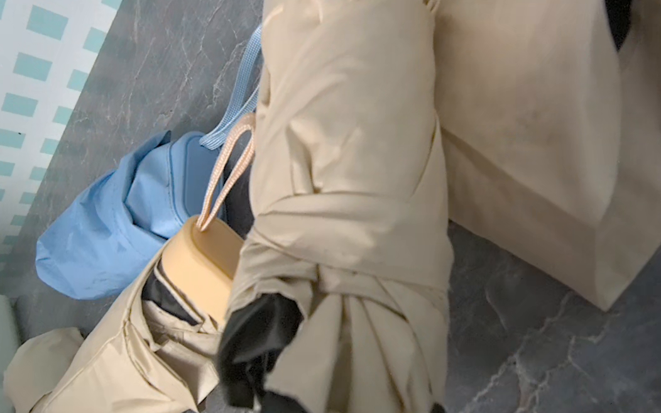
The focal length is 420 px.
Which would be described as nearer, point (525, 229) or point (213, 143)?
point (525, 229)

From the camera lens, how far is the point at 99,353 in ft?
0.754

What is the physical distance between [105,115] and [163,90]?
0.123m

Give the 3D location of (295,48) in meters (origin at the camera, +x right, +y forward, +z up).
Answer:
(-0.009, 0.117, 0.041)

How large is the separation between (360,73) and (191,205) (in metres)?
0.143

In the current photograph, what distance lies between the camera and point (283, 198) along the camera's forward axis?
10.2 cm

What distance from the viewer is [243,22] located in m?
0.254

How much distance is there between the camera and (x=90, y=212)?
0.877 ft

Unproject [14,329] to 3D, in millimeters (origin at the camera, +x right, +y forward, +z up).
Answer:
(-421, 577, -153)

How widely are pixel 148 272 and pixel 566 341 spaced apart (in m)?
0.173

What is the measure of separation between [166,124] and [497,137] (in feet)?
0.864

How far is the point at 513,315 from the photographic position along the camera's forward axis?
0.419 feet

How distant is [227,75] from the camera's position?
0.261 meters

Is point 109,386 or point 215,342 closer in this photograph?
point 215,342

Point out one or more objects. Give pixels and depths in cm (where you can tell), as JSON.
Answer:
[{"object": "beige sleeve", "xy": [600, 124]}, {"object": "held beige umbrella", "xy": [352, 136], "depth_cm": 10.0}]

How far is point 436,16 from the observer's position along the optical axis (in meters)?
0.130

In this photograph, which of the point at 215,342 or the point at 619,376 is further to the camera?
the point at 215,342

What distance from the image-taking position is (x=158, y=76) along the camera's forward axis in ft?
1.090
